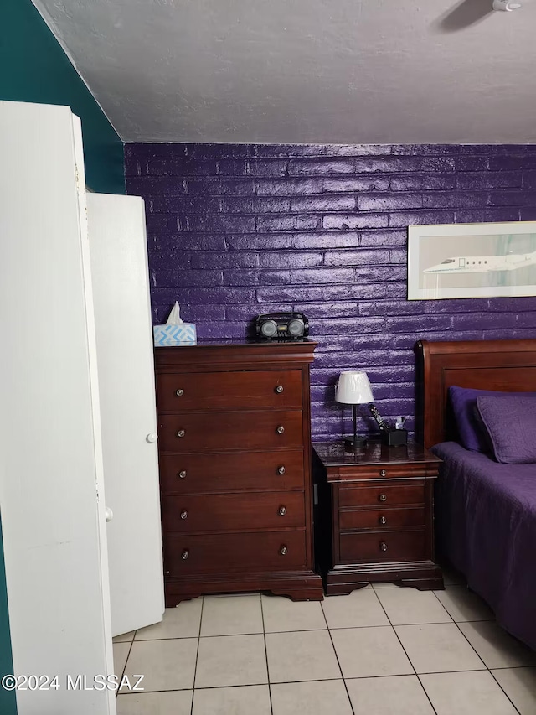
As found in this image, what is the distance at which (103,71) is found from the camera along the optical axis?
2.22 metres

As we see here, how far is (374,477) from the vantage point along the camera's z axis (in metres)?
2.91

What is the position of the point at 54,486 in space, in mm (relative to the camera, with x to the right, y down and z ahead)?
(-522, 315, 1368)

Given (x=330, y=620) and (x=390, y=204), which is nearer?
(x=330, y=620)

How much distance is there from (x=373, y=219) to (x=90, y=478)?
8.19 feet

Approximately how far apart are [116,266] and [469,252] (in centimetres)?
209

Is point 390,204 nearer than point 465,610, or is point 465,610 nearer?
point 465,610

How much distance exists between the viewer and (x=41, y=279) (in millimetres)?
1323

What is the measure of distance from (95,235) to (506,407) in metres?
2.25

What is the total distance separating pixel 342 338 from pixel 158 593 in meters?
1.73

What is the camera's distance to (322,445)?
328 cm

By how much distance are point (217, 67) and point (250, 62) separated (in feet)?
0.45

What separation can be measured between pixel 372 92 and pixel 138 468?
1995 mm

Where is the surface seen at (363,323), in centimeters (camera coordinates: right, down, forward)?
(58, -21, 338)

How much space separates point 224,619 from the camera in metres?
2.71

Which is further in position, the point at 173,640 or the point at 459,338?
the point at 459,338

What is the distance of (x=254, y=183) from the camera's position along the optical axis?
326 cm

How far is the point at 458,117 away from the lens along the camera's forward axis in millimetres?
2869

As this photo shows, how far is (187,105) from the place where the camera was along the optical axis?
8.51 ft

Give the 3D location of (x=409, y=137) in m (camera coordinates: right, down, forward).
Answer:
(0.80, -1.24, 3.17)

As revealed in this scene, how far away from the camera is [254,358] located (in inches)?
110
